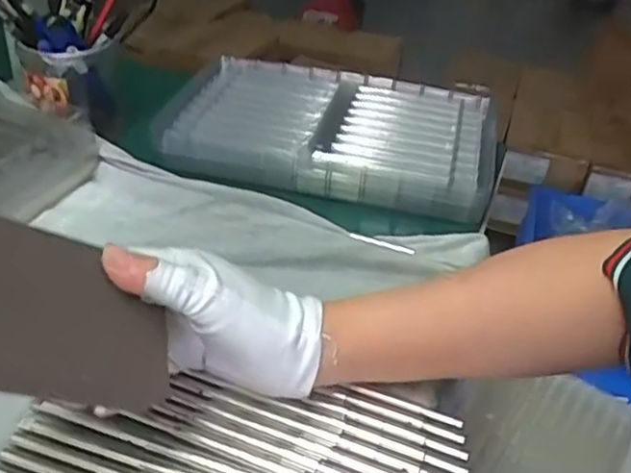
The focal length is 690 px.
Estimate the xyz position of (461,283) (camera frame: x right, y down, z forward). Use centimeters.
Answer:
(7.8, 2.5, 36.9)

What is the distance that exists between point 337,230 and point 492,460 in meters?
0.383

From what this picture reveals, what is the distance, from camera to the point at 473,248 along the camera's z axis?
0.516 metres

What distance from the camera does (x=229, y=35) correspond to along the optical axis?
1383 mm

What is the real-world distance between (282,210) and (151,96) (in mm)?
197

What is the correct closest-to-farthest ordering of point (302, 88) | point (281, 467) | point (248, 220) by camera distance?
point (281, 467) → point (248, 220) → point (302, 88)

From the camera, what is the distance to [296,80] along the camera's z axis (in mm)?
650

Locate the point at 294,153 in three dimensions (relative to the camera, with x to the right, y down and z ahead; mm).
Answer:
(-17, -67, 552)

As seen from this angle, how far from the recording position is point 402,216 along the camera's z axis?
1.795ft

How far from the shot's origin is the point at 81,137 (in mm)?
557

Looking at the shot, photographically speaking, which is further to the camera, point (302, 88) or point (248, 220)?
point (302, 88)

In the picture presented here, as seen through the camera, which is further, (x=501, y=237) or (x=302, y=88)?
(x=501, y=237)

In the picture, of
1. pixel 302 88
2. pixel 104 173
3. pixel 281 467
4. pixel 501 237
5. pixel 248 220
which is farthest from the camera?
pixel 501 237

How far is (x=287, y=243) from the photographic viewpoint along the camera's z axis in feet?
1.600

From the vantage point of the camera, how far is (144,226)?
513mm

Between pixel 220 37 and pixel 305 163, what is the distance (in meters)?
0.917

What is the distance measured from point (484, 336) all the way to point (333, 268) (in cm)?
14.4

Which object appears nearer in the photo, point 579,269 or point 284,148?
point 579,269

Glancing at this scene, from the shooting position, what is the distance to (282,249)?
0.485 m

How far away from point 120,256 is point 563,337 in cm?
22.9

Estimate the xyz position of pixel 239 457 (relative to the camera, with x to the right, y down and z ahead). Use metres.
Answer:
(-0.039, 0.114, 0.354)

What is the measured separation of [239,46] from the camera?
1402 mm

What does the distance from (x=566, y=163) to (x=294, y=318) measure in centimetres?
138.5
